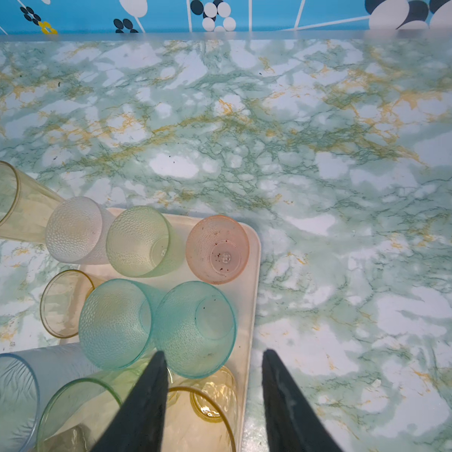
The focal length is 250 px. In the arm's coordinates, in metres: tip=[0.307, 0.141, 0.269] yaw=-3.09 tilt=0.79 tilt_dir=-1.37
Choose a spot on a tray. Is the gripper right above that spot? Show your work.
Tray: pixel (239, 290)
Going straight down, the gripper lands at: (234, 330)
Offset right in the picture ≈ 0.001 m
Offset up in the picture ≈ 0.039 m
Picture right, in the arm's axes = (cos(yaw), sin(yaw)) = (cos(-3.09), sin(-3.09)) = (-0.999, -0.052)
Picture up, in the arm's axes = (-sin(yaw), cos(yaw)) = (0.052, -0.999)
Move = offset right * picture right + offset up * picture up = 0.001 * (-0.999, -0.052) + 0.039 * (0.052, -0.999) = (0.001, -0.039) m
New position = tip + move = (0.307, 0.141) + (0.001, -0.039) = (0.308, 0.102) m
Length of the move = sqrt(0.001^2 + (-0.039)^2) = 0.039 m
Lined up (within 0.02 m)? 0.039 >= 0.02, so no
